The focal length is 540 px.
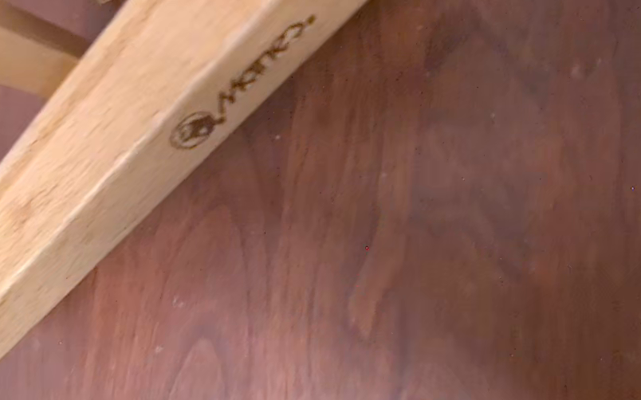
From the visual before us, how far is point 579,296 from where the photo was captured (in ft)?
0.418

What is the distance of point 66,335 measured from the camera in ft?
0.584

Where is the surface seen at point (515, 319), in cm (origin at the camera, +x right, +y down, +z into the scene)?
(3.8, 2.3, 13.1)

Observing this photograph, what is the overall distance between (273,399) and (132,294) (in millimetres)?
56

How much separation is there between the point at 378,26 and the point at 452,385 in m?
0.082

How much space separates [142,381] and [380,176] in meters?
0.094

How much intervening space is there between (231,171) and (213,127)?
42mm

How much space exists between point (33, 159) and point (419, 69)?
99mm

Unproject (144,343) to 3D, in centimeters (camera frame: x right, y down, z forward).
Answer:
(-5.6, 4.3, 16.5)

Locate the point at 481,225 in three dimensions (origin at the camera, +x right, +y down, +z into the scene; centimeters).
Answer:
(3.3, 0.5, 13.4)

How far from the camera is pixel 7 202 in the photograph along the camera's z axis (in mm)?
126

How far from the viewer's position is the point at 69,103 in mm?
121

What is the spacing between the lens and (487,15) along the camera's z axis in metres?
0.137

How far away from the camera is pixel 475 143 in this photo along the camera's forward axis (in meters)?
0.136

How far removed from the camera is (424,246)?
0.453ft

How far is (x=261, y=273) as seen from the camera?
0.152 metres

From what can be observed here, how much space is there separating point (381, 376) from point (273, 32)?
8.0 cm

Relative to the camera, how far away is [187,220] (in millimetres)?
163
